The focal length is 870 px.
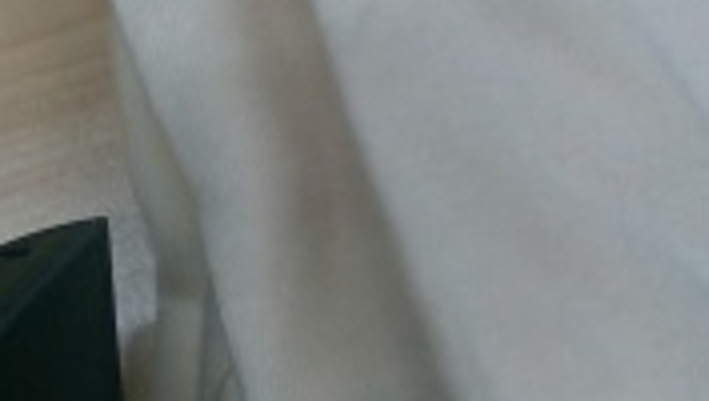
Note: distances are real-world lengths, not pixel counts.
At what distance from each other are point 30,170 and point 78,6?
27 mm

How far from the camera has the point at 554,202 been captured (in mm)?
80

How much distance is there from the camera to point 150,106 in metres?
0.100

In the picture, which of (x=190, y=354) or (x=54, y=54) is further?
(x=54, y=54)

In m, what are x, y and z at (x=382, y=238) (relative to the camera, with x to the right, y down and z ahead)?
(0.003, 0.004, 0.084)

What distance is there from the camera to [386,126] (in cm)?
8.1

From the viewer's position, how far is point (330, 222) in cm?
8.7

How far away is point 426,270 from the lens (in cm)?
7.8

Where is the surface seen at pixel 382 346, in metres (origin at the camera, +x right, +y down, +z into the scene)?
(0.003, 0.014, 0.081)

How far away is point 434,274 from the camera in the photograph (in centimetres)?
7.8

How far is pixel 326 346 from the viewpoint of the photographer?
0.273ft

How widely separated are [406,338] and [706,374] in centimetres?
2.7

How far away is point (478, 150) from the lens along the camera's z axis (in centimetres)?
8.1

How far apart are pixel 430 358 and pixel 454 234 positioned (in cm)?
1.1

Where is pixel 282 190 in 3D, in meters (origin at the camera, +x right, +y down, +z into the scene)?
(-0.007, -0.001, 0.089)

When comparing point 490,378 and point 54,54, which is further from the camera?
point 54,54

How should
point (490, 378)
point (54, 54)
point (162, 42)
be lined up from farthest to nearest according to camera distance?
point (54, 54) > point (162, 42) > point (490, 378)

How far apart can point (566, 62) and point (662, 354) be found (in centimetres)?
2.9

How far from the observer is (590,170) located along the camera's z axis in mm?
80

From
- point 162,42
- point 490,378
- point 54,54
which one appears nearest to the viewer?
point 490,378

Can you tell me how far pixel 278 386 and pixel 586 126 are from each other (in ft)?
0.125
